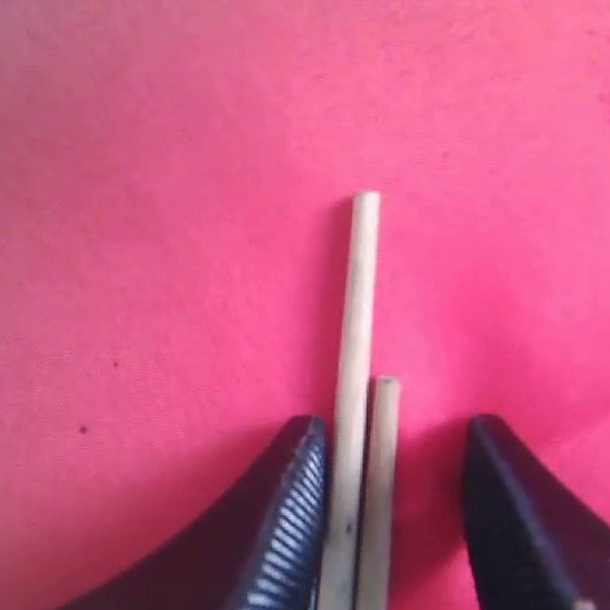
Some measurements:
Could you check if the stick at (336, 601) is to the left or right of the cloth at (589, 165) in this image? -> left
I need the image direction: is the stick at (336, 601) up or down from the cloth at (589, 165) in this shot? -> down
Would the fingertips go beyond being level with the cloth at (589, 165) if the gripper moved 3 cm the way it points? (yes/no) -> Yes
